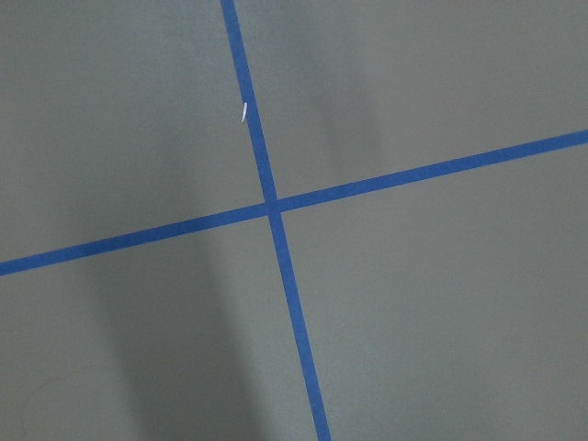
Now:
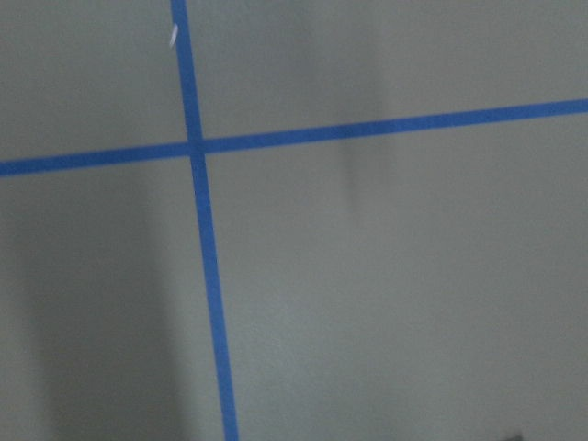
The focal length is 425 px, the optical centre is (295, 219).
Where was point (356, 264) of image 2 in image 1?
[429, 296]
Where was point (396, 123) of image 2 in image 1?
[451, 163]
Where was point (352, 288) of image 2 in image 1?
[428, 319]
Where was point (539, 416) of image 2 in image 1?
out of view
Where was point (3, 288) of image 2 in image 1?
[118, 348]
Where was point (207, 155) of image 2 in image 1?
[282, 213]
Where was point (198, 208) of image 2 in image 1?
[280, 260]
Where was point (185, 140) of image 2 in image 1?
[262, 201]
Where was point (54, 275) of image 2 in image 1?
[160, 333]
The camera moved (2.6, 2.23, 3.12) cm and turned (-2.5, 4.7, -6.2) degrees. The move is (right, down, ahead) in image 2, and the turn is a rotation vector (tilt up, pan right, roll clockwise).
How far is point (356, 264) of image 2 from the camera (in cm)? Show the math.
Match in image 1: (429, 296)
Lens distortion: small
Without the rotation = (429, 296) rotated by (2.5, -4.7, 6.2) degrees = (383, 287)
Parallax in x = 383 − 356 = 27 px
Pixels from centre = 383 − 295 = 88 px
Depth = (focal length × move right − pixels from centre × move ahead) / parallax = (425 × 2.6 − 88 × 3.12) / 27 = (1105 − 274.56) / 27 = 830.44 / 27 = 30.8 cm
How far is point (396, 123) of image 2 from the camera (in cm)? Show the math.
Match in image 1: (451, 163)
Lens distortion: small
Without the rotation = (451, 163) rotated by (2.5, -4.7, 6.2) degrees = (419, 161)
Parallax in y = 161 − 123 = 38 px
Pixels from centre = 161 − 219 = -58 px
Depth = (focal length × move down − pixels from centre × move ahead) / parallax = (425 × 2.23 − (-58) × 3.12) / 38 = (947.75 − (-180.96)) / 38 = 1128.71 / 38 = 29.7 cm
